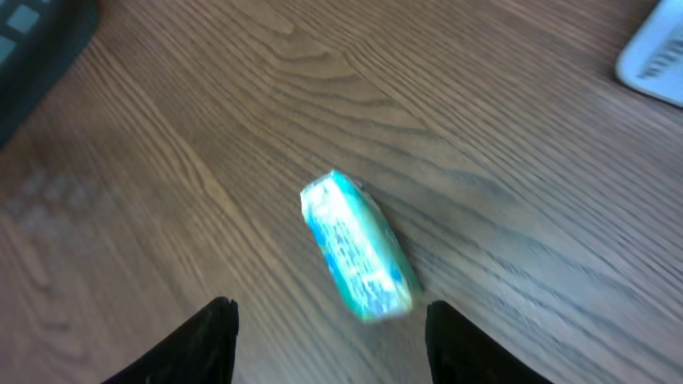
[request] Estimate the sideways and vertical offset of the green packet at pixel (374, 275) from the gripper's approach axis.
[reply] Right by 1.5 cm; down by 2.6 cm.
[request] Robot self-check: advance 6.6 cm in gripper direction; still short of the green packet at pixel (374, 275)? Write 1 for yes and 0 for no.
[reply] 0
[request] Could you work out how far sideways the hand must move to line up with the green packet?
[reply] Right by 1.5 cm.
